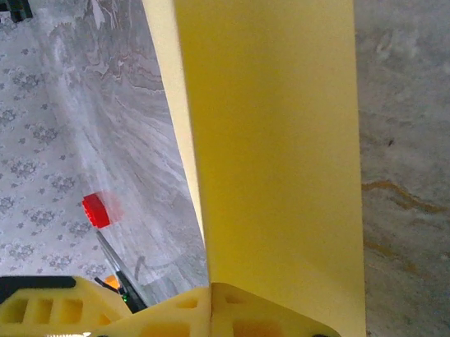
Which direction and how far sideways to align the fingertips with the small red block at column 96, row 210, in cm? Left 16.5 cm.
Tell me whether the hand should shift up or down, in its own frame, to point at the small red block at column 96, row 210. Down.
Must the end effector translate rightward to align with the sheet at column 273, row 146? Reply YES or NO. YES.
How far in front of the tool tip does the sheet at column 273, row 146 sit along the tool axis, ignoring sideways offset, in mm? 16 mm.
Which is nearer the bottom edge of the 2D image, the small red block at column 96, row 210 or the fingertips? The fingertips.
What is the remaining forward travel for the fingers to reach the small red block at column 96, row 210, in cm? 34.1 cm.
